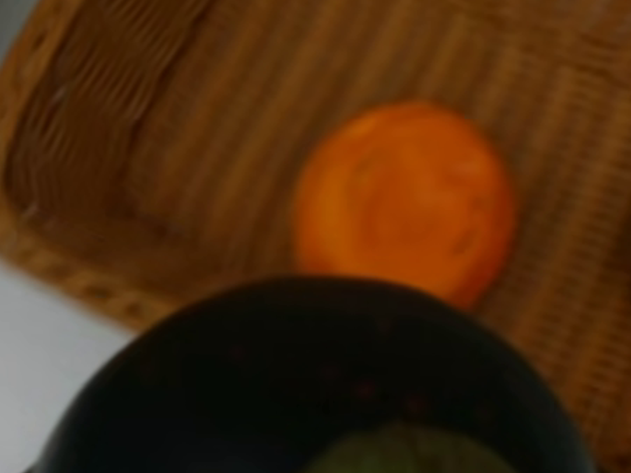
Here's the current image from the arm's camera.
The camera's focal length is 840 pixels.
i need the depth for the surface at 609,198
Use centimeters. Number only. 35
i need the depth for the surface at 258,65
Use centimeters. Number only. 36
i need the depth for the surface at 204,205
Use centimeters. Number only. 34
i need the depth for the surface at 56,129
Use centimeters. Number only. 30
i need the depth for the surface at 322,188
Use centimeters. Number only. 29
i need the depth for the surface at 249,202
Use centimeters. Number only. 34
